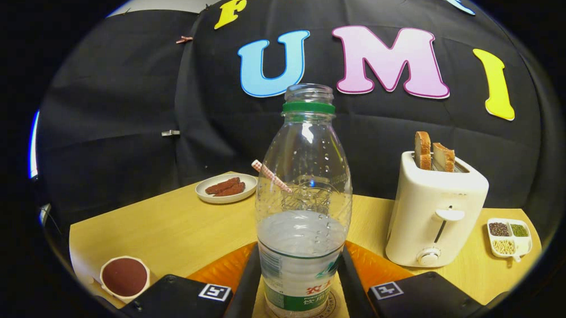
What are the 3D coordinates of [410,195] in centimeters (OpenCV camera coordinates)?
(13.5, 4.4, 16.0)

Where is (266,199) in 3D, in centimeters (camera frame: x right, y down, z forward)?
(-0.9, 2.5, 9.9)

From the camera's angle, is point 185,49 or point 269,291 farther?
point 185,49

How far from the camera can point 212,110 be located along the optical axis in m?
0.83

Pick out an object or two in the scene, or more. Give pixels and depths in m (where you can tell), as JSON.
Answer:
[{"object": "orange mat", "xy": [222, 269], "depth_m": 0.091}, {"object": "striped straw", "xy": [272, 175], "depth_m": 0.098}, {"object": "white toaster", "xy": [434, 211], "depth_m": 0.133}, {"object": "clear plastic bottle", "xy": [303, 206]}]

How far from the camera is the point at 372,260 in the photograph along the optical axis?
92 millimetres

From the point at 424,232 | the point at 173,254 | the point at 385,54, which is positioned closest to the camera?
the point at 424,232

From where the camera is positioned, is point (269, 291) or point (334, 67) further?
point (334, 67)

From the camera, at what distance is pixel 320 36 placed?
0.48m

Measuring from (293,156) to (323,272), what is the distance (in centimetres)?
8.5

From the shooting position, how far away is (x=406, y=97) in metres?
0.40

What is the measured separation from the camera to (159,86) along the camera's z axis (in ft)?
2.62

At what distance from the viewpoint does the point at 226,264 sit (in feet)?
0.32

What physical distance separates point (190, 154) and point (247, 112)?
1.546 ft

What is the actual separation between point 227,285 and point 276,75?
2.223 feet

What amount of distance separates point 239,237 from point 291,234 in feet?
0.84

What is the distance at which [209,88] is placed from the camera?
2.695 ft

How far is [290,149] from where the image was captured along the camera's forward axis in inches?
3.80
